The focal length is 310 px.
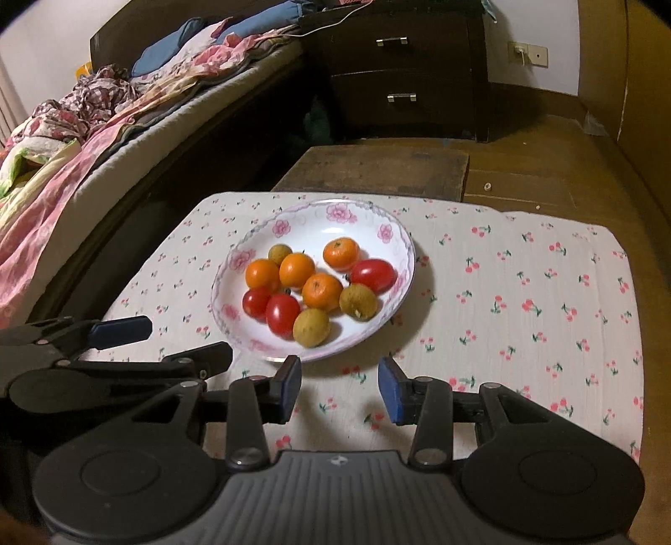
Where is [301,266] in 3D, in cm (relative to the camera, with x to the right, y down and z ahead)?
(-3.2, -2.2, 27.7)

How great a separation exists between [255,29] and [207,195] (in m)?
0.732

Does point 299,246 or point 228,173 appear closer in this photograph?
point 299,246

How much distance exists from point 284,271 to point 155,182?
35.7 cm

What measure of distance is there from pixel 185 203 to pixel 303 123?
551 mm

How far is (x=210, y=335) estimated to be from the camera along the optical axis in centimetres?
29.4

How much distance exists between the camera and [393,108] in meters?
0.902

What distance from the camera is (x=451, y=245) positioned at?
0.291 metres

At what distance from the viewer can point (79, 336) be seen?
0.154 meters

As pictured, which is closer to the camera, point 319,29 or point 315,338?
point 315,338

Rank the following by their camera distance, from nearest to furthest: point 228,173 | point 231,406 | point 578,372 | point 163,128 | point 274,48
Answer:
point 231,406
point 578,372
point 163,128
point 228,173
point 274,48

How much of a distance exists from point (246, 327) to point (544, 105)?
1442 mm

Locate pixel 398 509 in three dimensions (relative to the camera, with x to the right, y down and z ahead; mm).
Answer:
(10, 37, 42)

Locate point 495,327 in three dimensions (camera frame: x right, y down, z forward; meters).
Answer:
(0.127, 0.029, 0.229)

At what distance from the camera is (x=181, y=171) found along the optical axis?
19.52 inches

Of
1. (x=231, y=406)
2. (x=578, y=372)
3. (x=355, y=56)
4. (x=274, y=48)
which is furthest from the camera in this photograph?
(x=355, y=56)

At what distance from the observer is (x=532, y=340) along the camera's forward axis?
0.212 metres

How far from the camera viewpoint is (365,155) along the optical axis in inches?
18.34

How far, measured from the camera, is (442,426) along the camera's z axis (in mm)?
69

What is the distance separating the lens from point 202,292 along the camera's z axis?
33.6 centimetres

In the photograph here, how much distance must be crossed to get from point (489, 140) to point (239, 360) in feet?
3.447

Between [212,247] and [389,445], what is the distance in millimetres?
320

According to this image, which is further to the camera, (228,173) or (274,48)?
(274,48)
